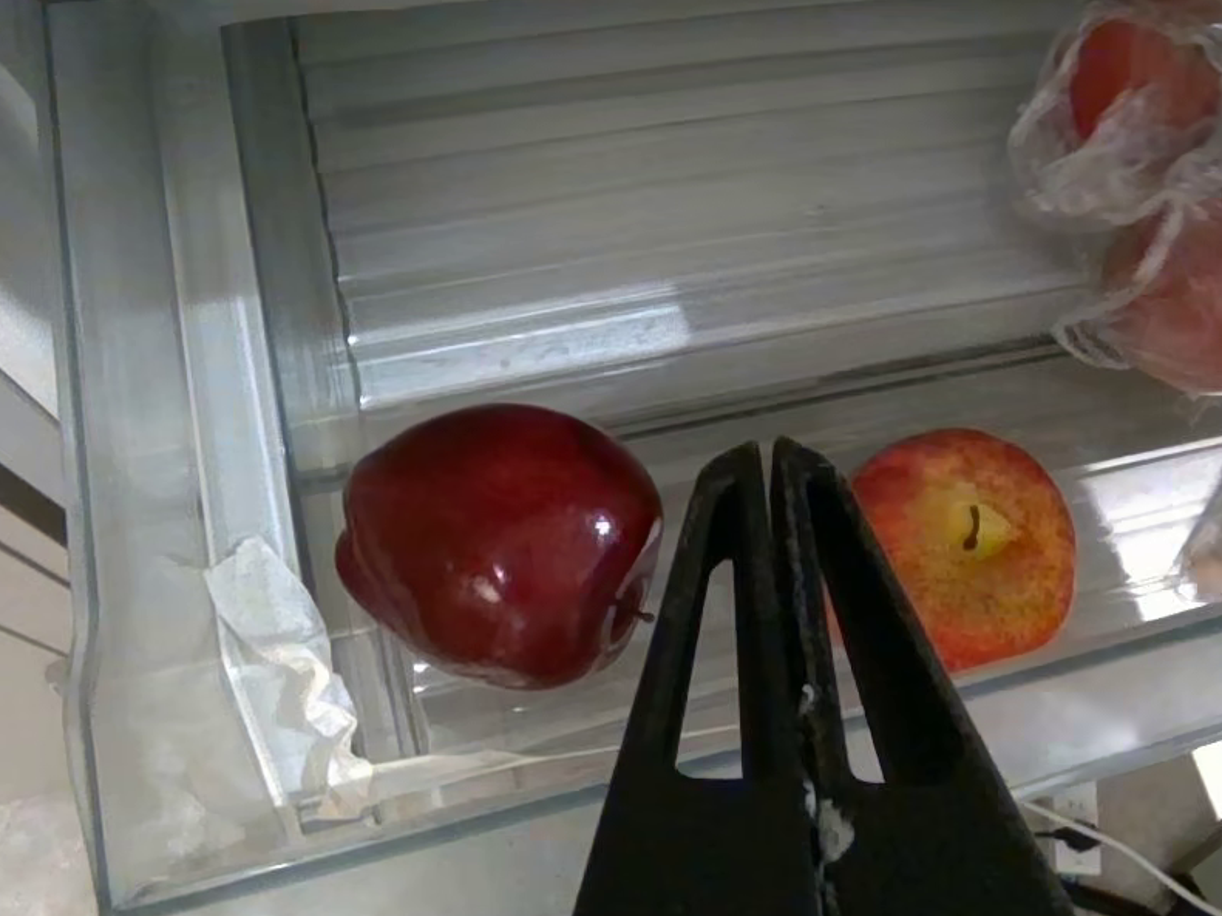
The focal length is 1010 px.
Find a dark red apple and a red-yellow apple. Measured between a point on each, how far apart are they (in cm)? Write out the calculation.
Dark red apple: at (496, 542), depth ≈ 25.6 cm
Red-yellow apple: at (970, 547), depth ≈ 27.5 cm
Gap in the image plane ≈ 12.6 cm
Depth gap = 27.5 − 25.6 = 1.9 cm
Straight-line distance = √(gap in the image plane² + depth gap²) = √(12.6² + 1.9²) = 12.7 cm
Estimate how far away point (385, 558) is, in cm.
26.6
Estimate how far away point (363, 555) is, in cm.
27.1
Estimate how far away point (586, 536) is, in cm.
26.1
